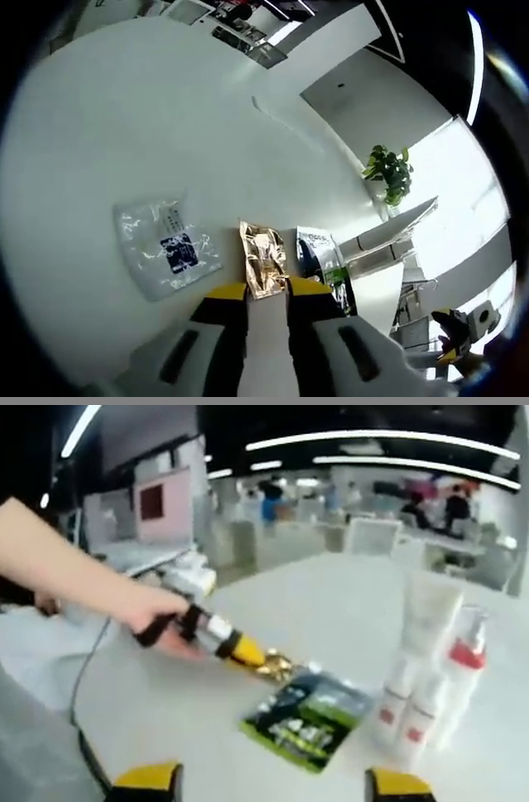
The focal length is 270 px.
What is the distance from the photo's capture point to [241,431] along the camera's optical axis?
4082 millimetres

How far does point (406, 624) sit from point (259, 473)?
485.9cm

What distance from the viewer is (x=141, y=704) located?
330 millimetres

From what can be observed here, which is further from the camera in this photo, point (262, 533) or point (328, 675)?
point (262, 533)

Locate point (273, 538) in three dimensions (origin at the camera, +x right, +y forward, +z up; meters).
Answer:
(0.097, 2.895, 0.719)

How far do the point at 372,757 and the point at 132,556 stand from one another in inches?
30.72

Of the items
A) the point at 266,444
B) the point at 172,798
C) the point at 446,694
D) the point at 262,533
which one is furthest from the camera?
the point at 266,444

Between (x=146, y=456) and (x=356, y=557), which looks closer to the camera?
(x=146, y=456)

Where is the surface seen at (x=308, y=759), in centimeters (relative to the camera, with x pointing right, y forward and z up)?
(4.7, 23.8, -16.0)

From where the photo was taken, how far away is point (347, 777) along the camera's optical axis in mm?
214

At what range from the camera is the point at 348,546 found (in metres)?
1.793

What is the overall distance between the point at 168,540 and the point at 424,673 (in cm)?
77.0

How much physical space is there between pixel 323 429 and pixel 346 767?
464.7 centimetres

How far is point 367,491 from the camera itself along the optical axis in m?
3.739

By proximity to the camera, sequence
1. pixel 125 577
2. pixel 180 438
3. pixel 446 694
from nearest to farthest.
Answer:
pixel 446 694 < pixel 125 577 < pixel 180 438

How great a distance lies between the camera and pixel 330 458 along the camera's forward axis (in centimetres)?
385.0

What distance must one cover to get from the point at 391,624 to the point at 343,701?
0.281 m

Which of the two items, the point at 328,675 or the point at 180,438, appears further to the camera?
the point at 180,438

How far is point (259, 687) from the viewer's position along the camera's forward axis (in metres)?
0.357

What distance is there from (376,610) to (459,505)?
3.873m

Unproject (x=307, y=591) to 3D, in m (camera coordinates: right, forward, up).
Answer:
(0.116, 0.723, 0.034)

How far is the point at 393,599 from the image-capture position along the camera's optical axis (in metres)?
0.649

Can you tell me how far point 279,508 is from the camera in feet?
9.969
